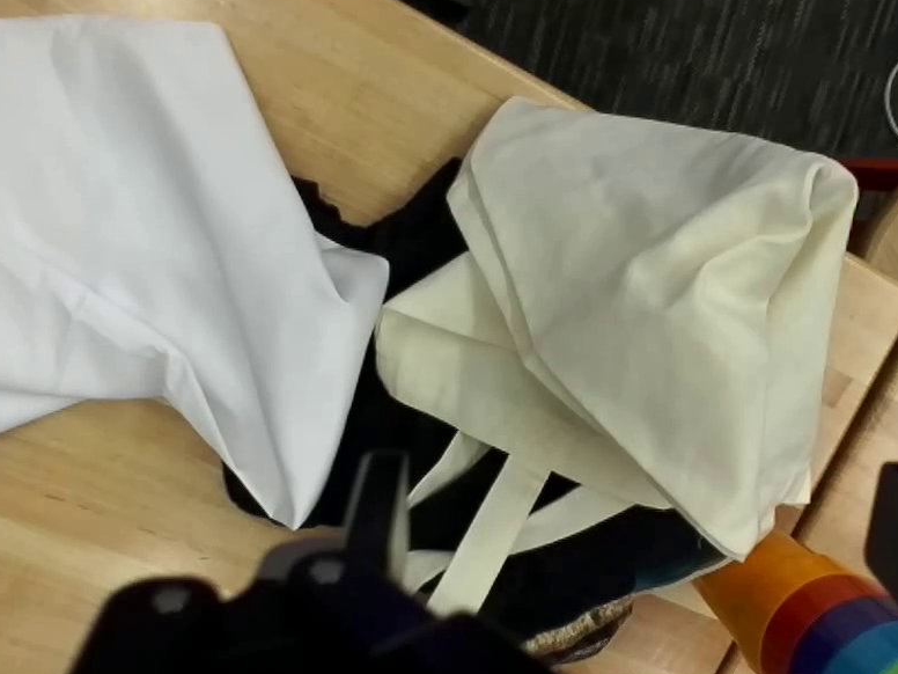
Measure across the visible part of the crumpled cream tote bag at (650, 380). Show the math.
Actual size ≈ 22.6 cm
Edges: (376, 337), (819, 408)
Size in the image = √((819 − 376)² + (408 − 337)²) = 449 px
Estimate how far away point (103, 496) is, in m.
0.54
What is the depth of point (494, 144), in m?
0.48
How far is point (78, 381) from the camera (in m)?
0.49
